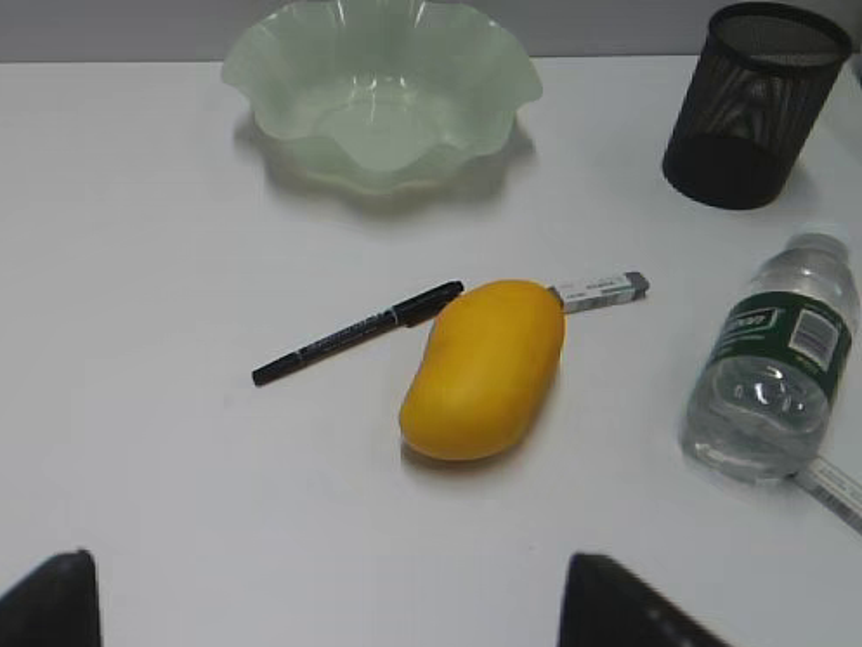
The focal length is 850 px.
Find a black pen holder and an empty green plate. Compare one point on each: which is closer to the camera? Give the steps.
Black pen holder: pixel (753, 106), depth ≈ 51.6 cm
Empty green plate: pixel (380, 91), depth ≈ 65.7 cm
Compare the depths: 51.6 < 65.7
Closer to the camera: black pen holder
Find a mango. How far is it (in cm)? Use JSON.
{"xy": [484, 368], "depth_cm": 40.1}
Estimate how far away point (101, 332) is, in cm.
49.4
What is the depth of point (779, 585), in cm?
38.8
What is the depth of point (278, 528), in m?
0.407
